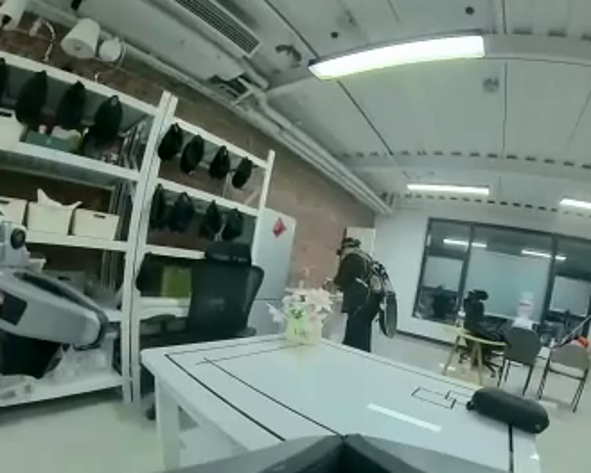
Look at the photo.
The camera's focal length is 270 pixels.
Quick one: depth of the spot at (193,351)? Approximately 2.1 ft
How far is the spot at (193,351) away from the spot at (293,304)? Approximately 1.1 ft
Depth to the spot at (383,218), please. Approximately 18.3 ft
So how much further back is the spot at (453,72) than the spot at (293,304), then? Approximately 3.8 ft
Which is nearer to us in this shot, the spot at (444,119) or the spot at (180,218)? The spot at (180,218)
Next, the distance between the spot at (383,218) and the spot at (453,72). Approximately 12.3 ft
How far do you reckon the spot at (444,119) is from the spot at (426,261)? Approximately 9.9 ft
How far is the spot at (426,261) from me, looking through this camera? Approximately 16.2 ft
